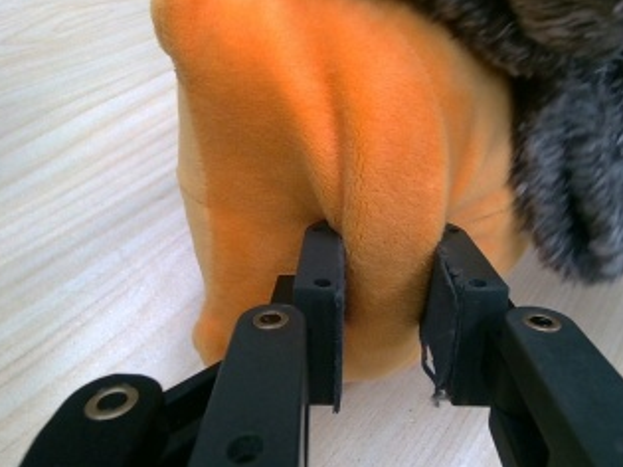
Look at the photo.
[request] Where along the depth axis is pixel column 165, row 293, counting from the camera? Report lengths in millimetres. A rough figure will do. Spell it out.
[reply] one hundred sixty-nine millimetres
[request] How much deeper does the grey cloth at column 588, row 163 sit in the image than the orange cloth at column 343, row 125? Report lengths in millimetres. A rough figure will do. Spell it out.
[reply] forty-five millimetres
[request] In terms of depth, which comes first from the camera: pixel column 68, row 392 or pixel column 252, row 32?
[reply] pixel column 252, row 32
[request] pixel column 226, row 52 vs pixel column 584, row 64, which is further away
[reply] pixel column 584, row 64
[request] Please verify whether the lens is less than 100 millimetres from pixel column 4, row 46. Yes or no?
[reply] no
[request] Measure how far the grey cloth at column 588, row 163 and the orange cloth at column 343, row 125 are from each other. Report lengths in millimetres. A rough figure will do. Spell it out.
[reply] eighty-eight millimetres
